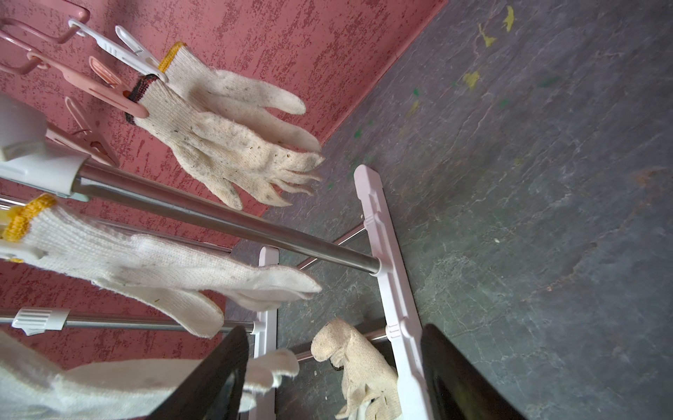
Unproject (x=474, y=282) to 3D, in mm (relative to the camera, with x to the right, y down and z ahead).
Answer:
(176, 89, 293)

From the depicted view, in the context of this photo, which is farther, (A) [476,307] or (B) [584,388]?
(A) [476,307]

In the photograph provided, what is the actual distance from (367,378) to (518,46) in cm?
48.3

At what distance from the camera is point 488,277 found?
28.4 cm

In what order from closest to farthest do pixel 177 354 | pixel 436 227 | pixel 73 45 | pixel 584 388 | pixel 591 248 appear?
pixel 584 388
pixel 591 248
pixel 436 227
pixel 73 45
pixel 177 354

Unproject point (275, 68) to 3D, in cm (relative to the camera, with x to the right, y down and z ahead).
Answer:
(-12.9, -28.9, 53.4)

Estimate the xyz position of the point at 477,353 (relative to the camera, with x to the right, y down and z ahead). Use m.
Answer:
(0.165, 0.158, 0.269)

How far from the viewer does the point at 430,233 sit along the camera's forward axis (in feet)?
1.17

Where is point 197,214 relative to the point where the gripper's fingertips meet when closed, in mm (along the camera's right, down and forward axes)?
(-113, -44, 100)

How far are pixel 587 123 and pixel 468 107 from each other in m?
0.14

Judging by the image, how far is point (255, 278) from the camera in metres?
0.21

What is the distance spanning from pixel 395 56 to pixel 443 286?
1.590ft

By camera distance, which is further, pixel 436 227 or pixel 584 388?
pixel 436 227

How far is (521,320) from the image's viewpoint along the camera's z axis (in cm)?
25.0

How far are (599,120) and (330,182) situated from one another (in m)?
0.45

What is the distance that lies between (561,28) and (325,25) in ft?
1.27

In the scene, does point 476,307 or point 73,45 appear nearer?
point 476,307

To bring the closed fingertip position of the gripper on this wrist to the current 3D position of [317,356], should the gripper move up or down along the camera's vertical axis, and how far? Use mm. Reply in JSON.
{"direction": "down", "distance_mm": 136}

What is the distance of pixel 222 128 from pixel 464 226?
324 mm

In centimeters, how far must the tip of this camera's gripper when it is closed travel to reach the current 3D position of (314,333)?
42.6

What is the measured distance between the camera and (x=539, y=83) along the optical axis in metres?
0.31

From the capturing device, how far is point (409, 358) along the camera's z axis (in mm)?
284

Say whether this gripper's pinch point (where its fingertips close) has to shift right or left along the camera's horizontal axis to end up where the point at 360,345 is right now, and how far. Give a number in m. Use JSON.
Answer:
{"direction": "right", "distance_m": 0.037}

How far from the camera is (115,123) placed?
55.8 cm

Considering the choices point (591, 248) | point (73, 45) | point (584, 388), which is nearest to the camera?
point (584, 388)

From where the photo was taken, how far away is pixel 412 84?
482 millimetres

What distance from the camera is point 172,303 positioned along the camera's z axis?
199 millimetres
